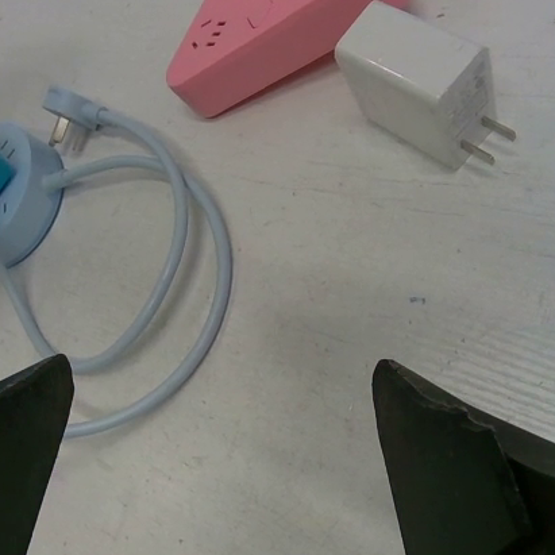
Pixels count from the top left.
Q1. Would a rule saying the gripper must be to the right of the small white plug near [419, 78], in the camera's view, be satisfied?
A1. no

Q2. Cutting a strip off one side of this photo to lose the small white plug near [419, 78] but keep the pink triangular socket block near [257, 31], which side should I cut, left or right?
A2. right

